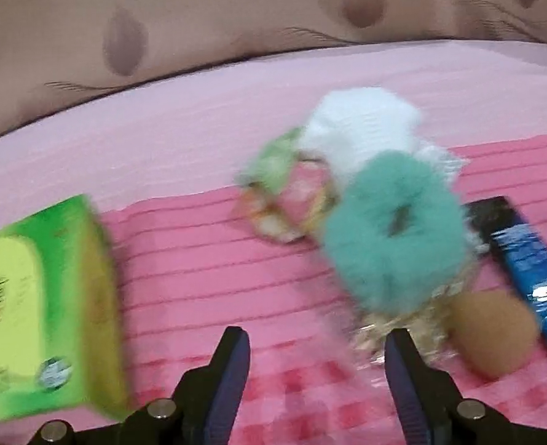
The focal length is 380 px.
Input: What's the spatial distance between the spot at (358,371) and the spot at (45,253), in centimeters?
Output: 18.2
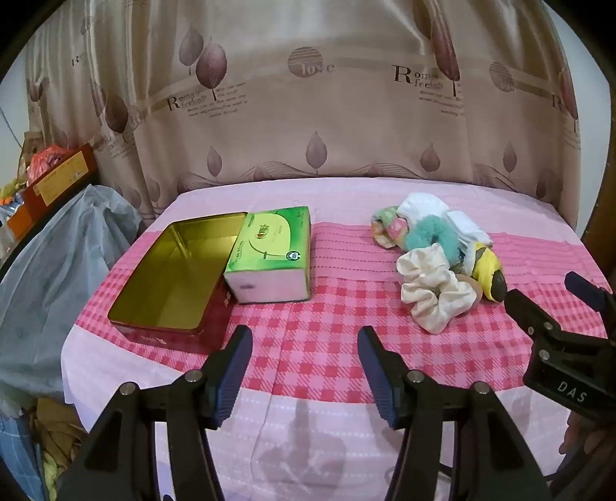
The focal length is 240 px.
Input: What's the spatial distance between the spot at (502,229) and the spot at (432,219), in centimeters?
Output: 23.2
